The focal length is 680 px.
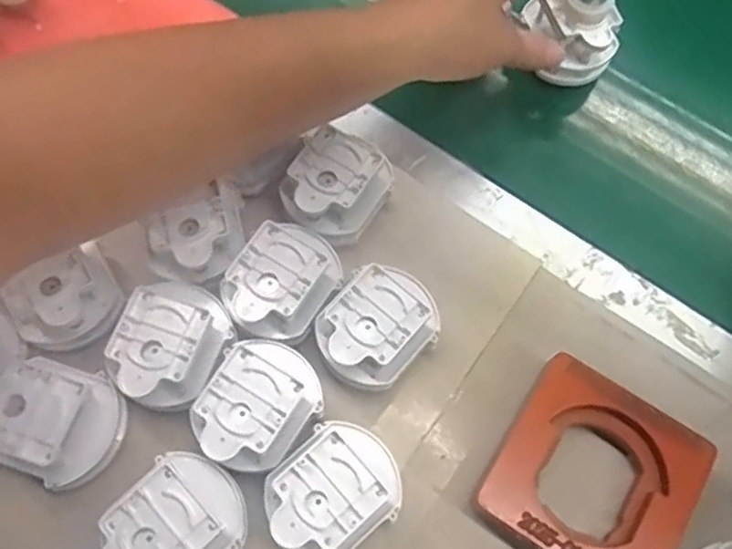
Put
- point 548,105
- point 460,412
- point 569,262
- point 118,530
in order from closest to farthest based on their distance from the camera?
point 118,530 → point 460,412 → point 569,262 → point 548,105

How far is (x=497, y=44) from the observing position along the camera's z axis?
381mm

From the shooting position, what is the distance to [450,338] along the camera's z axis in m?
0.412

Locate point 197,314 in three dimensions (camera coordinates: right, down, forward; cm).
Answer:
(-9.0, 2.1, 36.1)

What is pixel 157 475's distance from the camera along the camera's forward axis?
1.093ft

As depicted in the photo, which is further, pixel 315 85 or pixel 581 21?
pixel 581 21

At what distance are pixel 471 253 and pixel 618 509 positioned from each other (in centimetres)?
17.1

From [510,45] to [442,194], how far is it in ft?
0.344

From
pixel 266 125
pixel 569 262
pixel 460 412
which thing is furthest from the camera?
pixel 569 262

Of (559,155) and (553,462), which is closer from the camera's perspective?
(553,462)

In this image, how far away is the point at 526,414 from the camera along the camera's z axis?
1.231 ft

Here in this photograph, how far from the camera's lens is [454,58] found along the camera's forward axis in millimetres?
373

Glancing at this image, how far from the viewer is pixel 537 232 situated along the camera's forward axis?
17.47 inches

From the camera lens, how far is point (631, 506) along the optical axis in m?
0.367

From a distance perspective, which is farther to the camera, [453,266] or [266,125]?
[453,266]

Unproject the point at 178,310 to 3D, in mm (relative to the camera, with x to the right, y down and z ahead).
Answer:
(-100, 19, 359)

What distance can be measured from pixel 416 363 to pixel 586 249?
0.448 feet

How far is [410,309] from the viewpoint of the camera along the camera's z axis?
1.208 feet

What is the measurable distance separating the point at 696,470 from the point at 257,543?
0.785 feet

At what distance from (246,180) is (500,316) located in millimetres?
178

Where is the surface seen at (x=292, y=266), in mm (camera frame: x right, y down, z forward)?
(-41, -4, 375)

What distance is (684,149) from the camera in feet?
1.617

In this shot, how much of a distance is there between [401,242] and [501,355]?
0.308 feet
